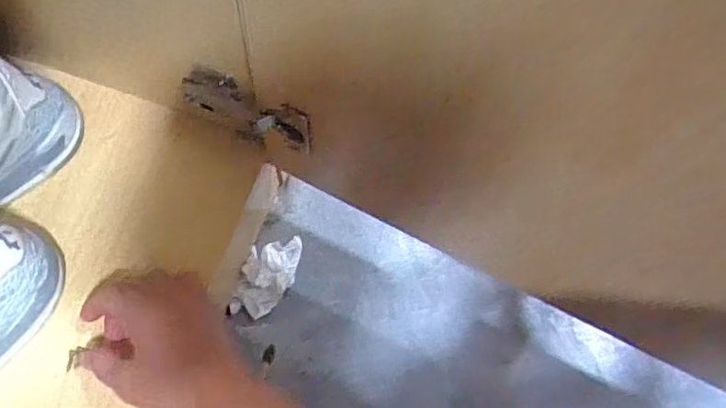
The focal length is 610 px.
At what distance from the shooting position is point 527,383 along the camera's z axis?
1.799 ft

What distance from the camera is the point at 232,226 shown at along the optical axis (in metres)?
0.483

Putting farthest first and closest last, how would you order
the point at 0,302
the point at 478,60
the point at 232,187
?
the point at 478,60, the point at 232,187, the point at 0,302

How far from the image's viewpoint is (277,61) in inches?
32.17

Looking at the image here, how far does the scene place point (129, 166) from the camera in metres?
0.498

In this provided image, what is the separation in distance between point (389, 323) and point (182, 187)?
220mm

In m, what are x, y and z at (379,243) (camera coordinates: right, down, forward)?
(0.015, 0.038, 0.581)

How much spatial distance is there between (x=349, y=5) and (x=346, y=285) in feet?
1.337

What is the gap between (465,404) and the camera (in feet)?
1.771

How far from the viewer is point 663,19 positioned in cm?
51.3

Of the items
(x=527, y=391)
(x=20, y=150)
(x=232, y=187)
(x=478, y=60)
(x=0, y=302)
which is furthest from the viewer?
(x=478, y=60)

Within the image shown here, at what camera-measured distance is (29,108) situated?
42.9 centimetres

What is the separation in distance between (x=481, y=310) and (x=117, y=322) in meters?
0.317

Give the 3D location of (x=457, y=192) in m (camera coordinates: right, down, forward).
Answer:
(0.116, -0.014, 0.755)

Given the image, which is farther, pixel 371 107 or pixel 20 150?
pixel 371 107

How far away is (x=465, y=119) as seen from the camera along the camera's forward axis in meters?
0.732

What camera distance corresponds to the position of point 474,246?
0.727m

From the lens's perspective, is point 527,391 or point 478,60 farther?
point 478,60

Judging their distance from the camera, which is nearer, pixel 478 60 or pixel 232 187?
pixel 232 187

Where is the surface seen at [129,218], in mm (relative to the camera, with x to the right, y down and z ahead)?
(-185, 11, 484)

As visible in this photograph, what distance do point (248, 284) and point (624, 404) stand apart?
0.354m

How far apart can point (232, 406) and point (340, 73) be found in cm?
52.7
